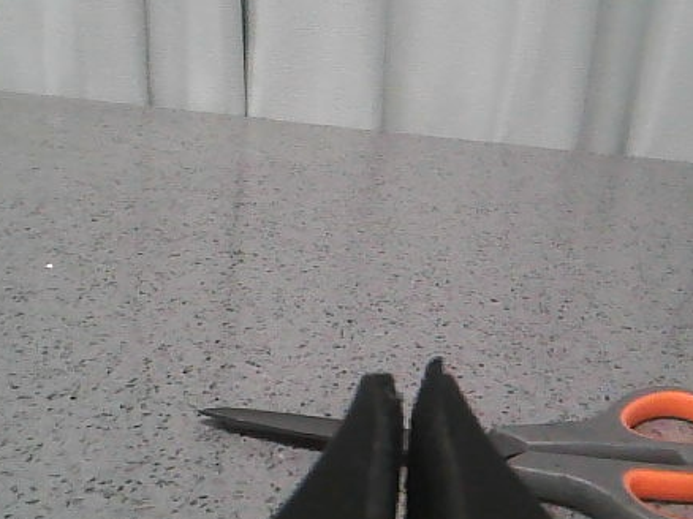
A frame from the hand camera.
(1) closer to camera: the surface at <282, 383> or the surface at <0, 494>?
Solution: the surface at <0, 494>
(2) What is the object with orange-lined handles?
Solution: It is a pair of scissors.
(3) Work out how far the scissors at <598, 458> is from the camera's viewpoint. Roughly is fine.
Solution: roughly 10 inches
(4) Compare the depth of the surface at <600, 249> and the surface at <204, 428>. Which is farther?
Solution: the surface at <600, 249>
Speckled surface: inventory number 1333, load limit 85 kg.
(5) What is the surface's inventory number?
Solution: The surface's inventory number is 1333.
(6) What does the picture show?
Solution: A dark gripper reaches over a pair of scissors lying on a speckled grey surface, with a white curtain-like backdrop behind.
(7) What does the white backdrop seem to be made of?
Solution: It seems to be made of fabric.
(8) So which is further, the surface at <537, 105> or the surface at <215, 189>?
Solution: the surface at <537, 105>
